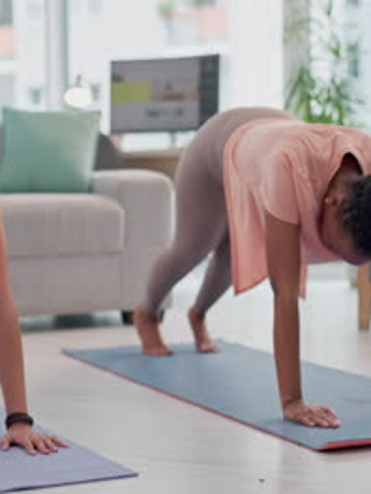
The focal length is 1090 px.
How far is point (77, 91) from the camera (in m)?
5.617
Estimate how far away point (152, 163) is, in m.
4.941
